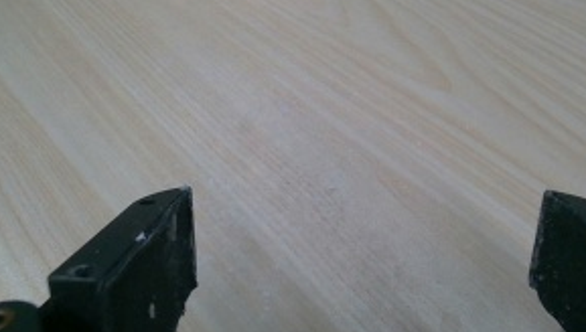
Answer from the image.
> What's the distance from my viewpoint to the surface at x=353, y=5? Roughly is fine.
Approx. 21 cm
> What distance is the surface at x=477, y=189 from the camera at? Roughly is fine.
Approx. 15 cm
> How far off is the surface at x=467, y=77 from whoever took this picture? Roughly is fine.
Approx. 18 cm
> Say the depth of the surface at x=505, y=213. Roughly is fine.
Approx. 15 cm
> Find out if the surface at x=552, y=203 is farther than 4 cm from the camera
Yes
